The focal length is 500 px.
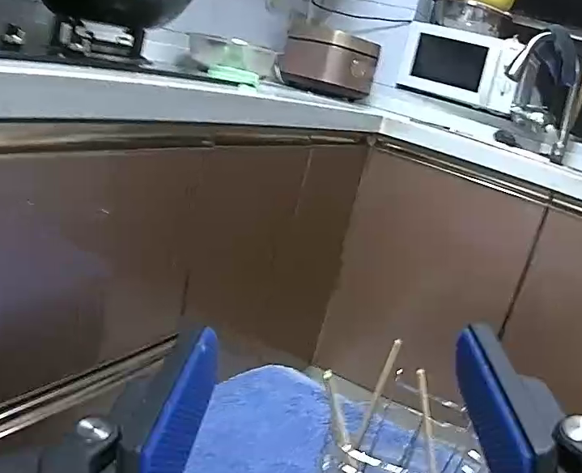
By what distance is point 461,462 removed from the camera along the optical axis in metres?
0.377

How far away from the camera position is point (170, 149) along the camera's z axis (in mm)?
615

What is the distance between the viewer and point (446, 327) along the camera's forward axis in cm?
117.8

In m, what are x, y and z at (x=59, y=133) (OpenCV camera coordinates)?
(-0.237, -0.100, 0.458)

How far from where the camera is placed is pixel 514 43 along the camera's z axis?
4.622 feet

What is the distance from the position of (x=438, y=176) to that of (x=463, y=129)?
53.0 cm

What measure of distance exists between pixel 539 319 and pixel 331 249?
53.7 cm

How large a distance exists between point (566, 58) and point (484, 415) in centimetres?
141.5

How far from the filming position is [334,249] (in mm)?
1233

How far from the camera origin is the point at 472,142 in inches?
41.85

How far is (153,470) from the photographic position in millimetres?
82

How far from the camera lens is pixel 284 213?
941 mm

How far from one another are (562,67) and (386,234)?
0.712 metres

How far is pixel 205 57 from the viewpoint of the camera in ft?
3.733

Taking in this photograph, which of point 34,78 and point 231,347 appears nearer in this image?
point 34,78

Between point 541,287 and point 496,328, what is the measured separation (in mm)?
151

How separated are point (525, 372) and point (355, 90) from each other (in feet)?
3.224

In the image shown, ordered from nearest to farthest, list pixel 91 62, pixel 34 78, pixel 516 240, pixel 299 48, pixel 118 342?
pixel 34 78, pixel 91 62, pixel 118 342, pixel 516 240, pixel 299 48

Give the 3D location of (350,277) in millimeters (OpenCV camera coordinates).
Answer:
(155, 107, 1289)

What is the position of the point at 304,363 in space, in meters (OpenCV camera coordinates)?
(0.034, 0.351, 1.346)

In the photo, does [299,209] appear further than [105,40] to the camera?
Yes

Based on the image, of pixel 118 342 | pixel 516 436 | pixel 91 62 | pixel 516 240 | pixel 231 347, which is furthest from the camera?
pixel 516 240
